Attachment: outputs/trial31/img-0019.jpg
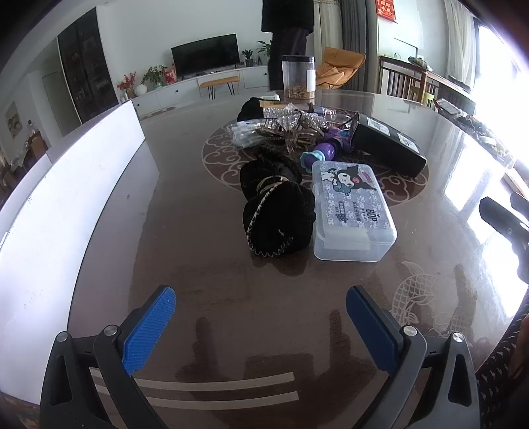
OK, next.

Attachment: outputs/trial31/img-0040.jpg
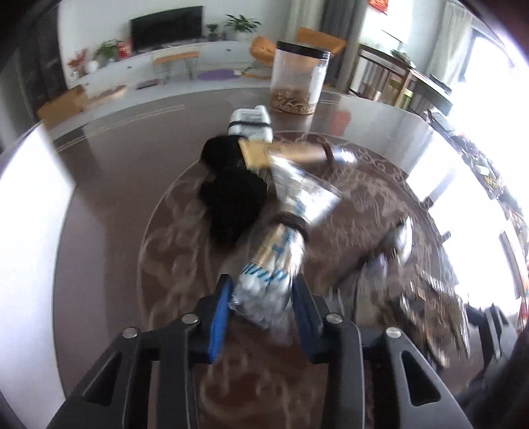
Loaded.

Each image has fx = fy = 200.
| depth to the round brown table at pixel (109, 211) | 16cm |
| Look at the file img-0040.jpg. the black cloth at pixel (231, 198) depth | 13cm |
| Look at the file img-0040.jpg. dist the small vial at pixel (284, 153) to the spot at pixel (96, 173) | 22cm |
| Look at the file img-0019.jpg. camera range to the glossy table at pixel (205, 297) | 14cm |
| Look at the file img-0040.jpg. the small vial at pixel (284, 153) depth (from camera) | 17cm |
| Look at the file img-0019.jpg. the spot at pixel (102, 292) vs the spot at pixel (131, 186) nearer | The spot at pixel (102, 292) |
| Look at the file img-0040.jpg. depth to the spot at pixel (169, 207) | 17cm |
